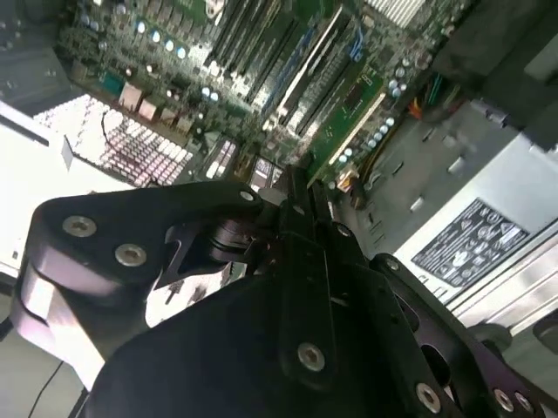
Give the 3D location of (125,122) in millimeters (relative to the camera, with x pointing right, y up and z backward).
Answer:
(-141, 78, -317)

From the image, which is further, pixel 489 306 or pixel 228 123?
pixel 489 306

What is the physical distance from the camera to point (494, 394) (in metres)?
0.081

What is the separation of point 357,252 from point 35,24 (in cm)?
32.8

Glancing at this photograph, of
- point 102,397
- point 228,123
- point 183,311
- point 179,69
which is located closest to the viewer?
point 102,397

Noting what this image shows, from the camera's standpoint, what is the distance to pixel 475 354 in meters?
0.092

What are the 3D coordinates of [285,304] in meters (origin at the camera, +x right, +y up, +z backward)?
(0.002, -0.021, -0.075)

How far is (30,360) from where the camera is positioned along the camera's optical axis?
1727mm

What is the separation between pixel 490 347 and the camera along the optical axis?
50.3 centimetres

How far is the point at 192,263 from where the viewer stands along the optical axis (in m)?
0.105

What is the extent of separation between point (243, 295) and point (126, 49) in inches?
13.11

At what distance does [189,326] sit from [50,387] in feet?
7.401

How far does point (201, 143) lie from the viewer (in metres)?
0.357

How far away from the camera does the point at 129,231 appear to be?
0.079 metres

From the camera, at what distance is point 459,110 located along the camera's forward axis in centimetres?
26.7

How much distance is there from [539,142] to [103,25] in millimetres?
364

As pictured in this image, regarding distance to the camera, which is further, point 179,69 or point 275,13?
point 179,69

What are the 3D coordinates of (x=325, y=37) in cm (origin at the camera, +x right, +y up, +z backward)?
(3.5, 12.3, -24.9)

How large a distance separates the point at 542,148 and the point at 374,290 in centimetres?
17.8

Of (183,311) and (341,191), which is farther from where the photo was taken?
(341,191)

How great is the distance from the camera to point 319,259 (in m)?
0.097

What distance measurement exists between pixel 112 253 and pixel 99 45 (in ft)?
1.094

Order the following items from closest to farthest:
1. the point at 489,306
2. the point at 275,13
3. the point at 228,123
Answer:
1. the point at 275,13
2. the point at 228,123
3. the point at 489,306
